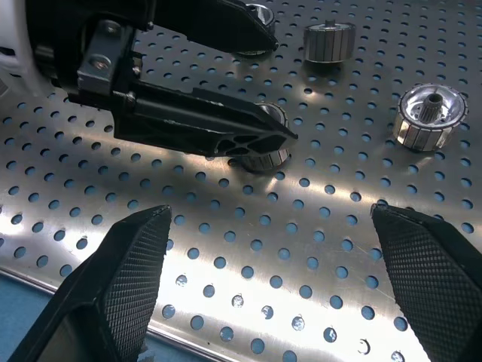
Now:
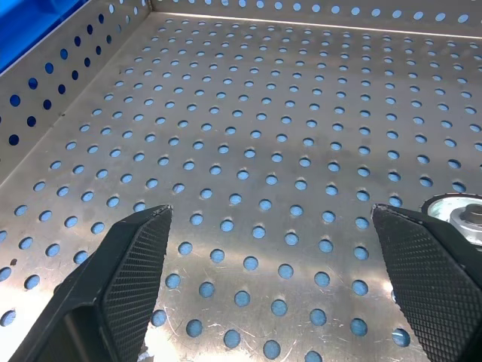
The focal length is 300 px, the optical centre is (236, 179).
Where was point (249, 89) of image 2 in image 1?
out of view
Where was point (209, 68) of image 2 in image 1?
out of view
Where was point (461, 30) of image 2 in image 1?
out of view
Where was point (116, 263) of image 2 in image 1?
on the gripper
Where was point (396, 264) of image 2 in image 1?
on the gripper
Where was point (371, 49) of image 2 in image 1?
out of view
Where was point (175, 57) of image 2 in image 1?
out of view
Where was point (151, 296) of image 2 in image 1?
on the gripper
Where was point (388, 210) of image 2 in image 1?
on the gripper
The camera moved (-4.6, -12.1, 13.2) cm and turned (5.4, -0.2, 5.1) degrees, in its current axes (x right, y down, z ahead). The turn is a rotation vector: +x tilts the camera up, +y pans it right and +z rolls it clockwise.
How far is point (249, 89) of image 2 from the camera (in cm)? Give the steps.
Same point in image 1: out of view, so can't triangulate
Estimated depth ~ 22.9 cm
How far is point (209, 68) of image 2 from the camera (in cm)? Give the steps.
Same point in image 1: out of view, so can't triangulate
Estimated depth ~ 24.8 cm
